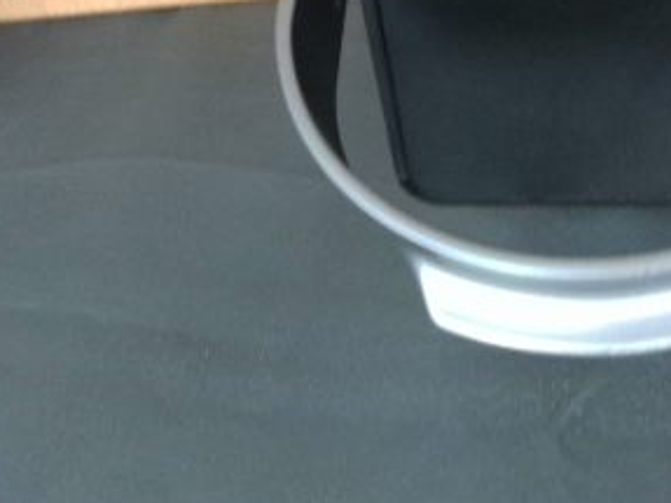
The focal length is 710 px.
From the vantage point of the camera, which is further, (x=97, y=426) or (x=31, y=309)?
(x=31, y=309)

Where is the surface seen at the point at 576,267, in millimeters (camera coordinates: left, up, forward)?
(-40, -3, 119)

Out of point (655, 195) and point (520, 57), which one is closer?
point (520, 57)

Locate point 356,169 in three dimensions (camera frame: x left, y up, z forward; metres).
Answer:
(-0.014, 0.054, 0.467)

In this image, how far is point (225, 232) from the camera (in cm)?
44.6

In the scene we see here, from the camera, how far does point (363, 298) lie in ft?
1.319

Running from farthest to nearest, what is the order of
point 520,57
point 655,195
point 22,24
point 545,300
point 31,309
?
point 22,24
point 31,309
point 655,195
point 520,57
point 545,300

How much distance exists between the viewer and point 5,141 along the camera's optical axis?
555 millimetres

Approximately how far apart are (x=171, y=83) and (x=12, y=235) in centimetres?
16.4

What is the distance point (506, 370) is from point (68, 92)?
1.368ft

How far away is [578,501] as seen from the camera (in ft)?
1.002

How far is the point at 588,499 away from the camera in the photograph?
0.305 meters

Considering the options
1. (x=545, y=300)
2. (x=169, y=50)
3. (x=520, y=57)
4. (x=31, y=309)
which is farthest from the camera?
(x=169, y=50)

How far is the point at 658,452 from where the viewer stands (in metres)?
0.311

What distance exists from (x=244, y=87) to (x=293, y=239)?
0.509 feet

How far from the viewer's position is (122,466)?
0.361 m

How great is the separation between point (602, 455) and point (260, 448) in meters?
0.161

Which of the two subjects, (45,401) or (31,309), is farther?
(31,309)

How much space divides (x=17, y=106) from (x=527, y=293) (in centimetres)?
55.2

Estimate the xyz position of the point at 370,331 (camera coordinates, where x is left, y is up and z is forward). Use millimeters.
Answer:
(-19, -43, 387)

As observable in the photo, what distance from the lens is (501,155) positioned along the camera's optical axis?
26.9cm

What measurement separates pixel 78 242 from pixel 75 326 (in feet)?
0.219

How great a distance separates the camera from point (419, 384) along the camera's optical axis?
358 millimetres
